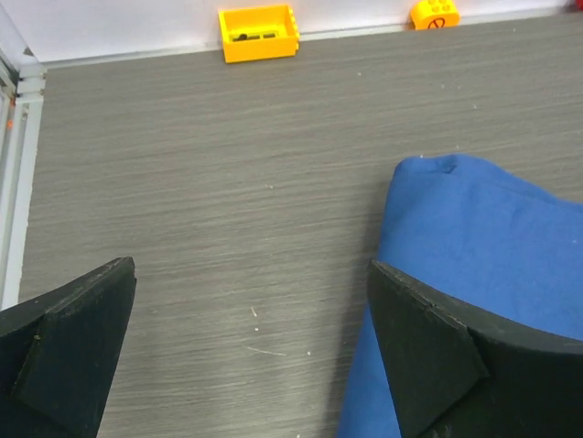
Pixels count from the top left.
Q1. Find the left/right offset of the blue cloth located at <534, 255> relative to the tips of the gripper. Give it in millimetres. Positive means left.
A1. -237

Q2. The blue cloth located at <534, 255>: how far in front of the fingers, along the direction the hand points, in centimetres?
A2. 10.7

